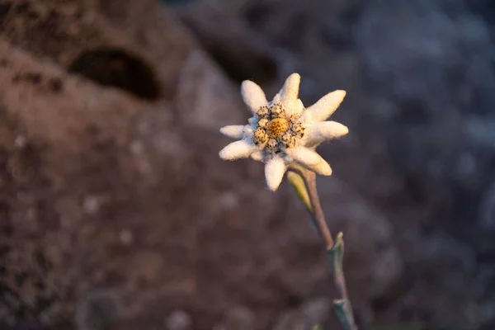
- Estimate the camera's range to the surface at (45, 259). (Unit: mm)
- roughly 339 millimetres
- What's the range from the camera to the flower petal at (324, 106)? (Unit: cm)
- roughly 24.3 centimetres
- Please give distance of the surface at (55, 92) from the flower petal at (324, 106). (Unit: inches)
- roughly 6.1 inches
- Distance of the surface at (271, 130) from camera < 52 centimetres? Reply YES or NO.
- YES
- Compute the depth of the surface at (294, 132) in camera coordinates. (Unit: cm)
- roughly 23.8 centimetres
